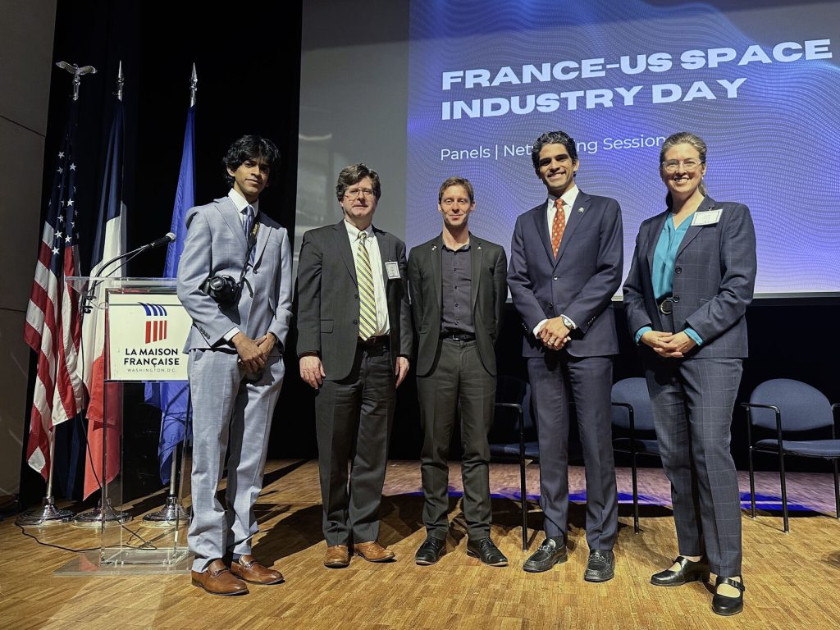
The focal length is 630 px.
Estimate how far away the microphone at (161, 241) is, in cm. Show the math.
Edges: (148, 248), (175, 234)
True size across the line of sight ≈ 13.4 cm
Size in pixels = √((175 − 148)² + (248 − 234)²) = 30 px
Distance from the camera = focal length × true size ÷ size in pixels = 630 × 13.4 ÷ 30 = 281.4 cm
